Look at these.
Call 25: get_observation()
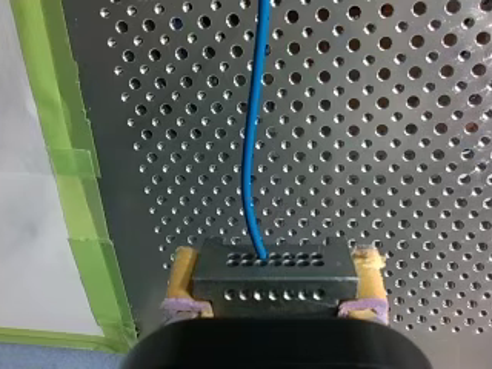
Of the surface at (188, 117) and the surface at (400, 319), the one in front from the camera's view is the surface at (188, 117).
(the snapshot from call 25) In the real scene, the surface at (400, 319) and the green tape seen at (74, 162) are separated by 31.3 centimeters, point to point.
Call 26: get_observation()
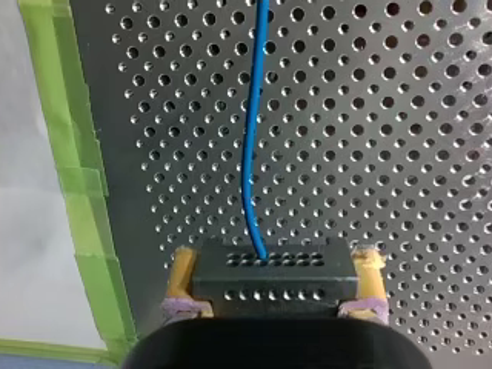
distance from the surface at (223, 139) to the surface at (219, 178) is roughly 3.6 centimeters
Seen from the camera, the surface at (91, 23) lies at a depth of 32.7 centimeters.
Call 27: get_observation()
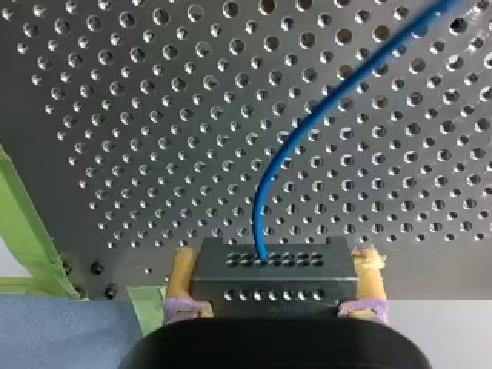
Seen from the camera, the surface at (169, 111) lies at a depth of 29.8 centimeters.
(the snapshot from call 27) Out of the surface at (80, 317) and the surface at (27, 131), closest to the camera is the surface at (27, 131).
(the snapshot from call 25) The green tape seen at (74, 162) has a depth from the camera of 38.5 centimeters.
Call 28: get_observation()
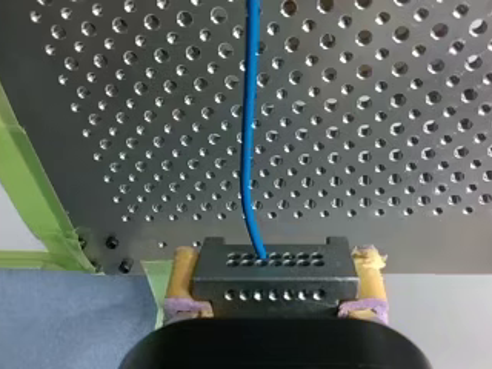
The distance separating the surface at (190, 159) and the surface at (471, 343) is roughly 29.4 centimeters.
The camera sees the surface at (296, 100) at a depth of 28.9 centimeters.
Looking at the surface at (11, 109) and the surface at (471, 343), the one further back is the surface at (471, 343).
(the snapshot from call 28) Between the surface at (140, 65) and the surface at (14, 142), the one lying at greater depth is the surface at (14, 142).
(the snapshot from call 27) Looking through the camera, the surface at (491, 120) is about 27.0 centimeters away.
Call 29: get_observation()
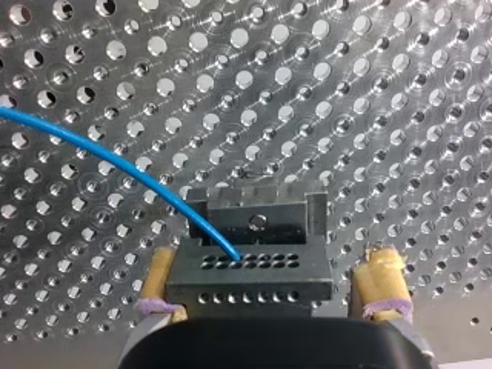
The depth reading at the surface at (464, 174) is 26.5 centimeters.
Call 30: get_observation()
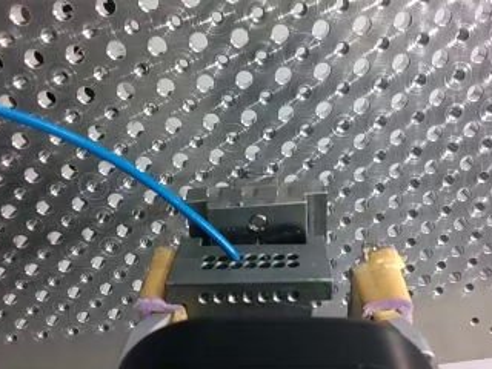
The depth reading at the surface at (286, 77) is 23.9 centimeters.
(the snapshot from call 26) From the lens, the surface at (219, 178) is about 37.3 centimeters away.
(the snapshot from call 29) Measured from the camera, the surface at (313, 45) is 23.2 centimeters away.
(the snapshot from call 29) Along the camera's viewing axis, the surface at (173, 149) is 25.5 centimeters out.
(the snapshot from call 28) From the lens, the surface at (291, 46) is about 27.2 centimeters away.
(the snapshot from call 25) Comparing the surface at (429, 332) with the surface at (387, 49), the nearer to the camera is the surface at (387, 49).
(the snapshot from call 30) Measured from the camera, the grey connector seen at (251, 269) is 12.4 centimeters away.
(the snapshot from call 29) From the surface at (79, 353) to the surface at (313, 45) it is 24.8 centimeters.
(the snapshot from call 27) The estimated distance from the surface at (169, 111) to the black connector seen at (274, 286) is 21.4 centimeters.
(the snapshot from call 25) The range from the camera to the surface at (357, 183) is 35.3 centimeters.
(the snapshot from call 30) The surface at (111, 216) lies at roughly 27.2 centimeters from the camera.
